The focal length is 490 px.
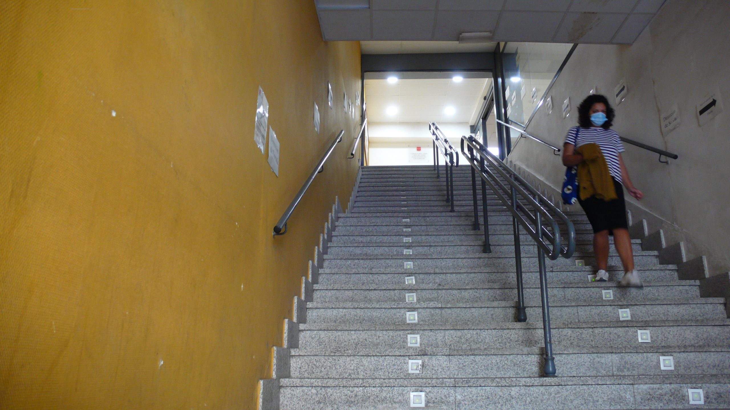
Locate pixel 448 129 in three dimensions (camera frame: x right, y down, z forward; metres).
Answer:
(2.32, -2.09, 13.45)

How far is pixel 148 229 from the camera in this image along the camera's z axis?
4.03ft

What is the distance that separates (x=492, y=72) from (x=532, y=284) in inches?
274

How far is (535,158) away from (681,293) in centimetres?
360

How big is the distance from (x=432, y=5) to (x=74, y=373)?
12.3ft

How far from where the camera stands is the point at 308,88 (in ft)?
11.7

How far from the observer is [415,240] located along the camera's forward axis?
13.5 ft

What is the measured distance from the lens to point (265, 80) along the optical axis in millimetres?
2402

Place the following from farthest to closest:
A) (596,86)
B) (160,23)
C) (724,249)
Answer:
(596,86), (724,249), (160,23)

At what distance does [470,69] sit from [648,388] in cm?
807

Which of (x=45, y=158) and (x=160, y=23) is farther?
(x=160, y=23)

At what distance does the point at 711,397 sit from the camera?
81.7 inches

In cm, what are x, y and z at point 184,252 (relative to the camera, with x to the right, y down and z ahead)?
(-53, 14, 143)

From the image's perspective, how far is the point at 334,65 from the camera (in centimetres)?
514

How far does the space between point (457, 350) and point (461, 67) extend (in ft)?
25.8

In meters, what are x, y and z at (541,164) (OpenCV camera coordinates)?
(2.23, -0.52, 6.14)

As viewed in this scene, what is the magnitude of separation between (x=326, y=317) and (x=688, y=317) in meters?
2.08

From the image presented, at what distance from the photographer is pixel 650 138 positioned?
12.5 ft

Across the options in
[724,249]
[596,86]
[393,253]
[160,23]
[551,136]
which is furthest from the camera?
[551,136]

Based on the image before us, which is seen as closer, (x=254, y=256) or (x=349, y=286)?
(x=254, y=256)

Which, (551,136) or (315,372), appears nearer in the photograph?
(315,372)

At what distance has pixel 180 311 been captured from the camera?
1384mm

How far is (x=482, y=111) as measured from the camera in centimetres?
1205
